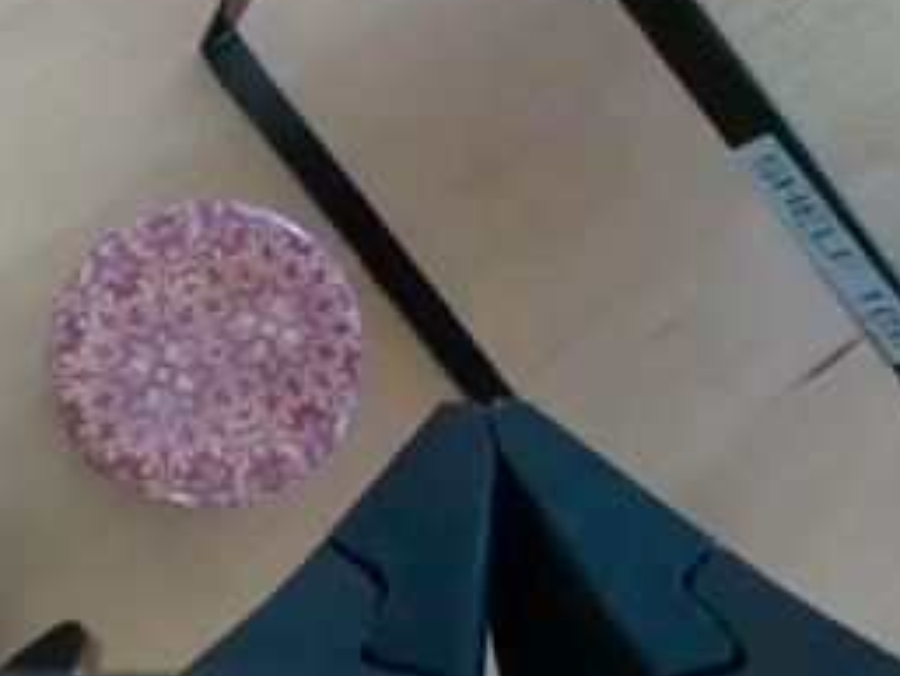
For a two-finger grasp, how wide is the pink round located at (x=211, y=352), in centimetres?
roughly 6.0 cm
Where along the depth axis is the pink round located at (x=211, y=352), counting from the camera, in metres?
Roughly 0.223 m from the viewpoint.
